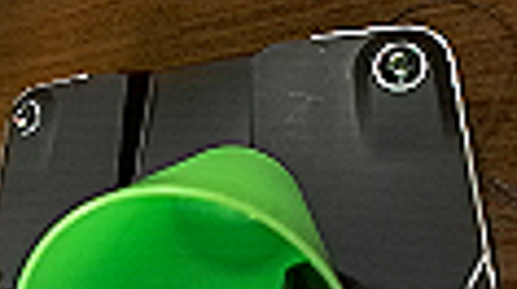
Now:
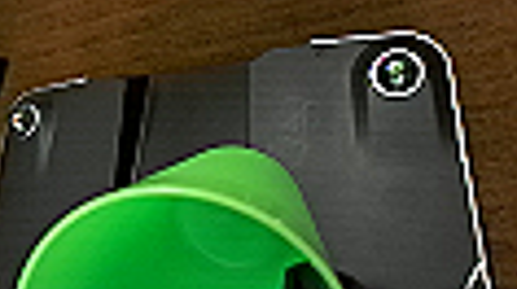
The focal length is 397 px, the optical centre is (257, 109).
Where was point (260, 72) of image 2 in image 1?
[262, 67]
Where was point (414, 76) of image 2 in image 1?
[417, 70]
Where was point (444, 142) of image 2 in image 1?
[448, 135]
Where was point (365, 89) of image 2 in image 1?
[368, 84]
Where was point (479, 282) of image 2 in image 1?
[484, 274]
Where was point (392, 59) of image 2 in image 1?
[394, 53]
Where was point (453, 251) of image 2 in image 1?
[457, 247]
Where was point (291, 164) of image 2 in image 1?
[292, 161]
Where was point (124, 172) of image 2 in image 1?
[128, 168]
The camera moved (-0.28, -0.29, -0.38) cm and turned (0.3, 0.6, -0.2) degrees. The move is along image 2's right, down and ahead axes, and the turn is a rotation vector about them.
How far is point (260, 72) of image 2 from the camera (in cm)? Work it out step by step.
Match in image 1: (262, 67)
Lens distortion: small
With the camera's turn undone = (262, 67) rotated by (-0.3, -0.6, 0.2) degrees = (258, 69)
Shift in y = 69 - 72 = -3 px, too small to triangulate
Estimated depth ≈ 50.6 cm
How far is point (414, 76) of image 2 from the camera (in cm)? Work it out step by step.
Match in image 1: (417, 70)
Lens distortion: small
With the camera's turn undone = (417, 70) rotated by (-0.3, -0.6, 0.2) degrees = (412, 73)
Shift in y = 73 - 76 = -3 px, too small to triangulate
Estimated depth ≈ 43.3 cm
